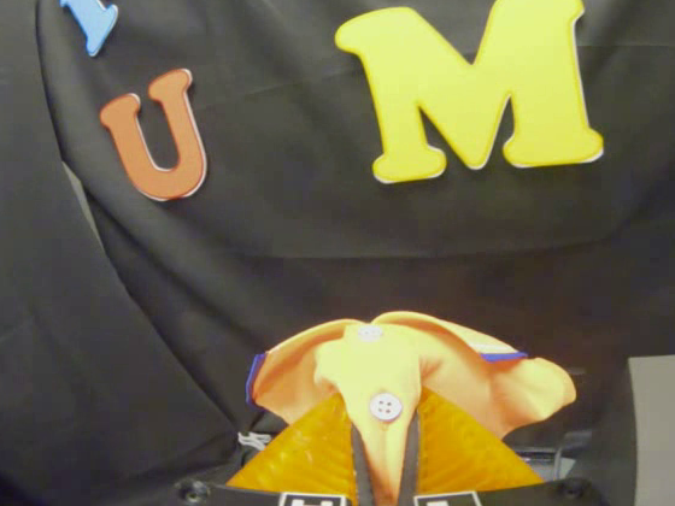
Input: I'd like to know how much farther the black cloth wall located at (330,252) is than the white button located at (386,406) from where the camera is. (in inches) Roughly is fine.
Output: 25 in
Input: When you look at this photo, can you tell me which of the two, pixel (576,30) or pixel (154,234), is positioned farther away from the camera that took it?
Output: pixel (154,234)
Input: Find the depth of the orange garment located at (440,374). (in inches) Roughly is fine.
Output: 6 in
